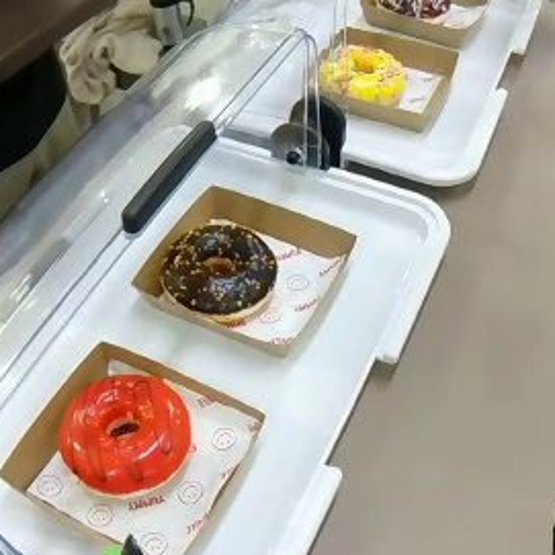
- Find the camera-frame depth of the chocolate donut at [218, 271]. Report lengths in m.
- Approximately 0.589 m.
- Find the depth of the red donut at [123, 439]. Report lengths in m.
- Approximately 0.488 m.
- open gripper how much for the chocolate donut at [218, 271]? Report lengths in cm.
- I'd put it at 9.0 cm.
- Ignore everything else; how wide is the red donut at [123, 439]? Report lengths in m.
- I'd estimate 0.089 m.
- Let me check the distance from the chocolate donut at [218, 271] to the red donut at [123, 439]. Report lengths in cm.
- Just about 16.6 cm.
